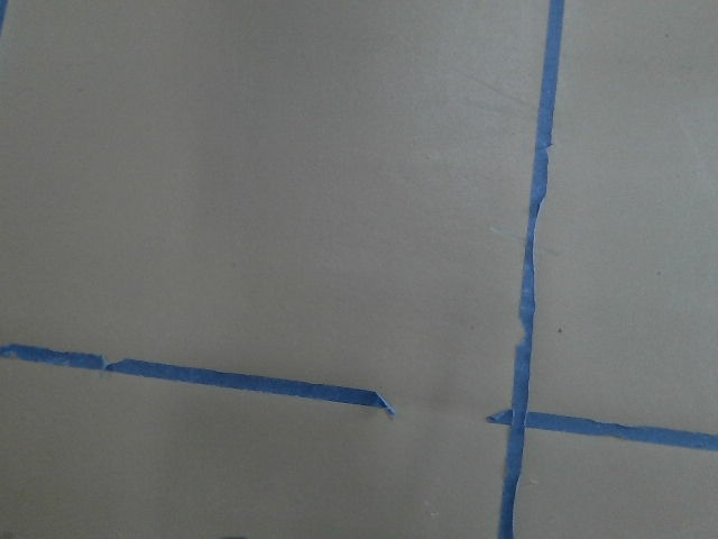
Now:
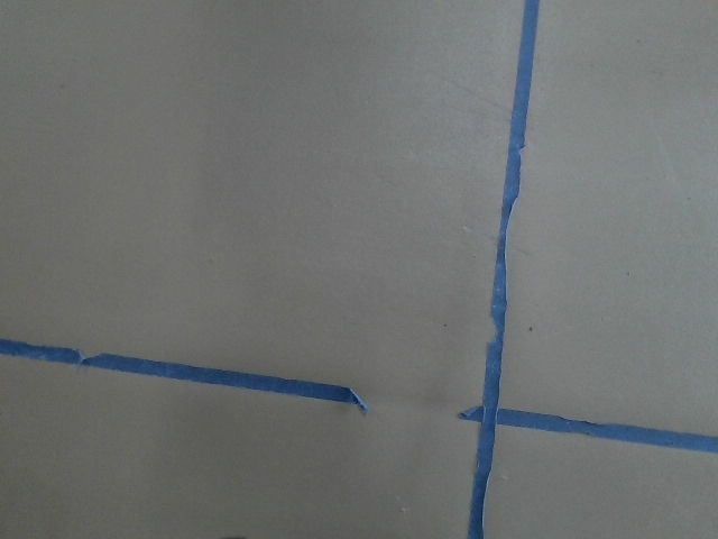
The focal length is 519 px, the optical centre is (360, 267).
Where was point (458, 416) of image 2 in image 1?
[486, 419]
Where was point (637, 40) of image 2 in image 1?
[666, 35]
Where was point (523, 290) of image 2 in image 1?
[551, 291]
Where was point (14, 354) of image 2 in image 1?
[37, 360]
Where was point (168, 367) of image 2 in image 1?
[193, 372]
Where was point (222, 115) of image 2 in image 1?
[243, 116]
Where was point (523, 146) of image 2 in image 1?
[550, 144]
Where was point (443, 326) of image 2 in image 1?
[471, 328]
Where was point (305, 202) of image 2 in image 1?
[329, 204]
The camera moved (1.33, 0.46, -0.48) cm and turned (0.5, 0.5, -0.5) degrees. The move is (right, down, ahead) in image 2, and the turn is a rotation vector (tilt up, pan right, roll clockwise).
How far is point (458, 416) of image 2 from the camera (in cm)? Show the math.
Match in image 1: (486, 419)
Lens distortion: small
Without the rotation = (486, 419) rotated by (-0.5, -0.5, 0.5) degrees = (480, 425)
Shift in x = 480 - 458 = 22 px
Pixels from centre = 480 - 360 = 120 px
Depth = (focal length * move right - pixels from centre * move ahead) / shift = (519 * 1.33 - 120 * (-0.48)) / 22 = (690.27 - (-57.6)) / 22 = 747.87 / 22 = 34.0 cm
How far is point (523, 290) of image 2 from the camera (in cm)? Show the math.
Match in image 1: (551, 291)
Lens distortion: small
Without the rotation = (551, 291) rotated by (-0.5, -0.5, 0.5) degrees = (546, 297)
Shift in x = 546 - 523 = 23 px
Pixels from centre = 546 - 360 = 186 px
Depth = (focal length * move right - pixels from centre * move ahead) / shift = (519 * 1.33 - 186 * (-0.48)) / 23 = (690.27 - (-89.28)) / 23 = 779.55 / 23 = 33.9 cm
